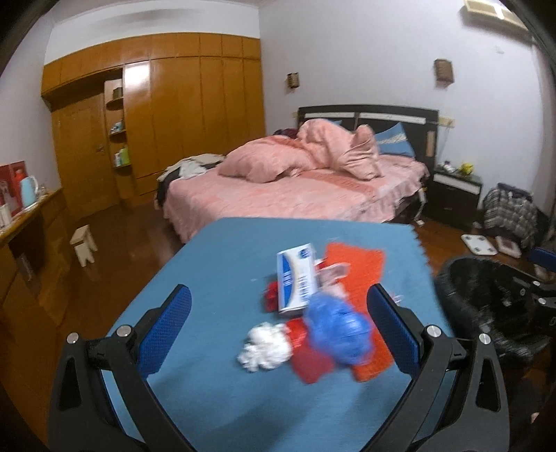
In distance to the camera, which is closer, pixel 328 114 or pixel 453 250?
pixel 453 250

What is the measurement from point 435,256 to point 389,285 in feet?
3.98

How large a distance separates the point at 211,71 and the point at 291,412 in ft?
12.12

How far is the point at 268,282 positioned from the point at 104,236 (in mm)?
2397

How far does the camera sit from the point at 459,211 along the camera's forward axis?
139.4cm

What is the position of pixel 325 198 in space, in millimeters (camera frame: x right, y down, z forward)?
(201, -132, 915)

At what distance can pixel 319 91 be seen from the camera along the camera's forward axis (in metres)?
2.49

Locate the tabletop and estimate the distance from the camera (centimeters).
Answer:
(215, 264), 44.8 centimeters

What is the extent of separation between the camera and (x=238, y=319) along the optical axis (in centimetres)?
31.3

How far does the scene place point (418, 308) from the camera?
0.29 meters

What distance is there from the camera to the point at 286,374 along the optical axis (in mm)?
224

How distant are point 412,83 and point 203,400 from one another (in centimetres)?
267.3

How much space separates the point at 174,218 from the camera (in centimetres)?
146.0

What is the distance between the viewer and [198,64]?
2346mm

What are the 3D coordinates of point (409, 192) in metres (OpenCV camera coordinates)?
(0.984, -0.273, 1.388)

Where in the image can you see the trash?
(312,306)

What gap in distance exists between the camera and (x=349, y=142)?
1268 mm

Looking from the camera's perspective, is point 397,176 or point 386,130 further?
point 386,130

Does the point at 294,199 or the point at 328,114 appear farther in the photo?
the point at 328,114
